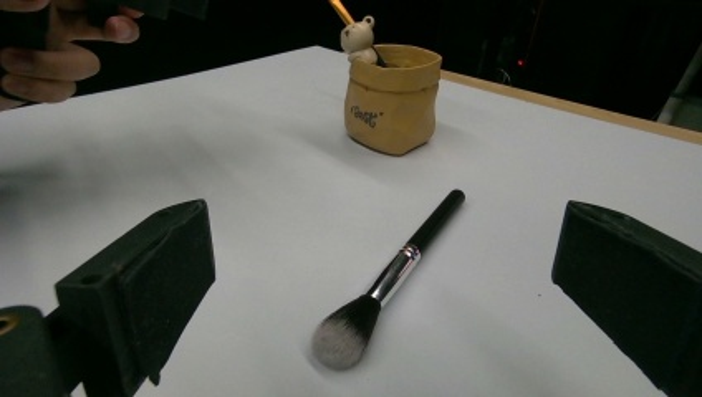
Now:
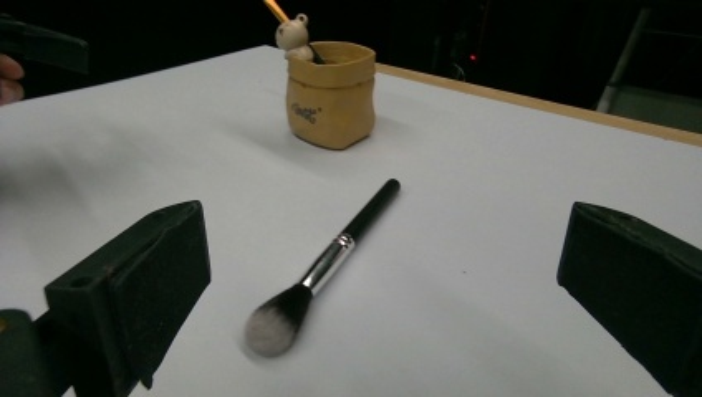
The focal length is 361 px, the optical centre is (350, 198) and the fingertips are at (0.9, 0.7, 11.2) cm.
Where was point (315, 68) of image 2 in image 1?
[380, 71]
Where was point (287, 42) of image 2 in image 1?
[352, 44]
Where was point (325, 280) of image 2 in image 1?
[393, 292]
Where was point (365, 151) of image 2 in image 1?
[423, 158]
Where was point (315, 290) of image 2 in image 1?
[383, 302]
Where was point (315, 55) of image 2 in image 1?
[378, 58]
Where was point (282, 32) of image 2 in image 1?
[348, 34]
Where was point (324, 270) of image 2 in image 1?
[391, 282]
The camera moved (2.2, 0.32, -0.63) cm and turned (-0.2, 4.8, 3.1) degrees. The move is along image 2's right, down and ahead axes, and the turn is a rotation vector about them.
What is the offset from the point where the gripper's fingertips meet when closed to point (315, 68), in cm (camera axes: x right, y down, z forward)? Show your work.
In image 1: (380, 71)
Lens distortion: small
With the camera's turn undone = (380, 71) rotated by (0.2, -4.8, -3.1) degrees = (343, 69)
Shift in x = 343 - 315 = 28 px
Pixels from centre = 343 - 350 = -7 px
Depth = (focal length × move right - pixels from centre × move ahead) / shift = (361 × 2.2 - (-7) × (-0.63)) / 28 = (794.2 - 4.41) / 28 = 789.79 / 28 = 28.2 cm
Right of the camera = (x - centre x) × depth / focal length = (315 - 350) × 28.2 / 361 = -2.7 cm
Down from the camera = (y - centre y) × depth / focal length = (68 - 198) × 28.2 / 361 = -10.2 cm
Offset = (right, down, depth) - fingertips = (-2.7, -10.2, 28.2) - (0.9, 0.7, 11.2) = (-3.6, -10.9, 17.0) cm
Would closing now pinch that exact spot? no
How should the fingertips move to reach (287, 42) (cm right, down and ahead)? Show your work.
In image 1: (352, 44)
Lens distortion: small
With the camera's turn undone = (352, 44) rotated by (0.2, -4.8, -3.1) degrees = (313, 43)
Shift in x = 313 - 287 = 26 px
Pixels from centre = 313 - 350 = -37 px
Depth = (focal length × move right - pixels from centre × move ahead) / shift = (361 × 2.2 - (-37) × (-0.63)) / 26 = (794.2 - 23.31) / 26 = 770.89 / 26 = 29.6 cm
Right of the camera = (x - centre x) × depth / focal length = (287 - 350) × 29.6 / 361 = -5.2 cm
Down from the camera = (y - centre y) × depth / focal length = (42 - 198) × 29.6 / 361 = -12.8 cm
Offset = (right, down, depth) - fingertips = (-5.2, -12.8, 29.6) - (0.9, 0.7, 11.2) = (-6.1, -13.5, 18.4) cm
Would closing now pinch that exact spot? no
